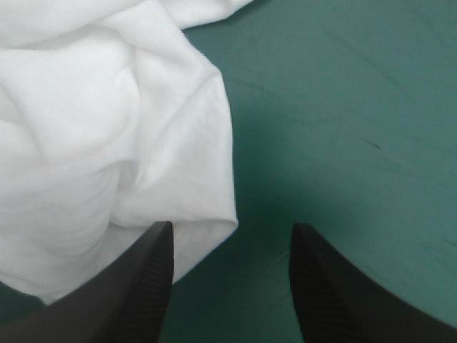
What movement along the gripper's own three axes takes its tips to the T-shirt located at (143,128)? Reply in plain English. -> 3.5 centimetres left, 3.3 centimetres up and 3.1 centimetres forward, relative to the hand.
